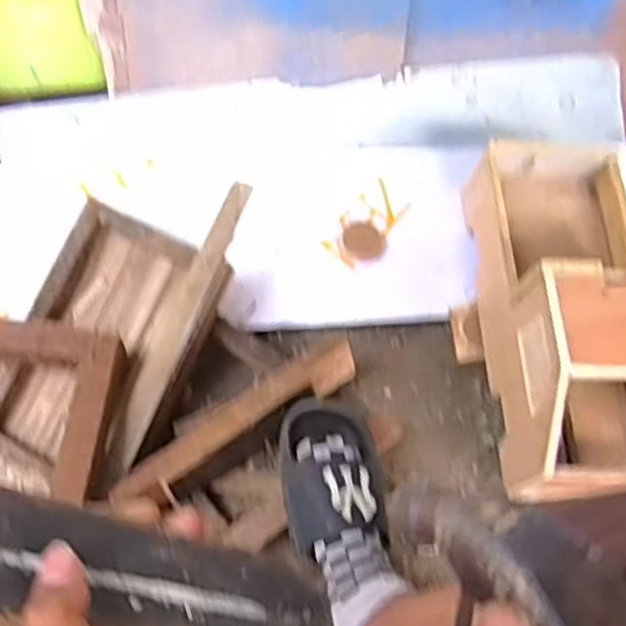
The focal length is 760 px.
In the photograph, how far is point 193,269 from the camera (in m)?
0.849

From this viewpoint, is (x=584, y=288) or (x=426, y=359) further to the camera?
(x=426, y=359)

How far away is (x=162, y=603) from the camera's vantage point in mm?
316

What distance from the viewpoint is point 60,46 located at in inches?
38.08

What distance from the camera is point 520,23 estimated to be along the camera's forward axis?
1.046 m

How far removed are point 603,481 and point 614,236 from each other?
0.313 metres

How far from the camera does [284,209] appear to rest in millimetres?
974

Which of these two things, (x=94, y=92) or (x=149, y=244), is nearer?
(x=149, y=244)

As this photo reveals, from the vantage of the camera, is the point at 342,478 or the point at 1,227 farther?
the point at 1,227

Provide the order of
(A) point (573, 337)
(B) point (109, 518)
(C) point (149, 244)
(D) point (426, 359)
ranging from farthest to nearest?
(D) point (426, 359), (C) point (149, 244), (A) point (573, 337), (B) point (109, 518)

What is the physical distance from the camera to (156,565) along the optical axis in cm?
32.5

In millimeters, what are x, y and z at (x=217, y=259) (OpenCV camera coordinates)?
(-108, -60, 846)

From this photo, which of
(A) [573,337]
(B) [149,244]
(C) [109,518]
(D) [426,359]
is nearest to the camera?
(C) [109,518]

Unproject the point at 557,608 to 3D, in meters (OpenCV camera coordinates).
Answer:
(0.089, 0.109, 0.284)

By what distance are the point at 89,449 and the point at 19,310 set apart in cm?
22.9

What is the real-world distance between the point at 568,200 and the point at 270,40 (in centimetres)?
42.2

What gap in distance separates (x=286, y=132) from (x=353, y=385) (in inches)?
13.50

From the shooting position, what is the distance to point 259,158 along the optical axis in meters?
0.991

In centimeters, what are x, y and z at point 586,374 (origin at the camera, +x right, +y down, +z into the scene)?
(25.8, 6.0, 74.6)

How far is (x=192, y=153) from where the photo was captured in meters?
0.985

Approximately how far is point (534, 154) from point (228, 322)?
1.380ft

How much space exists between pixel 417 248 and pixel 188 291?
0.308 m

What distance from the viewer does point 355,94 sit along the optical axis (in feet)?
3.359
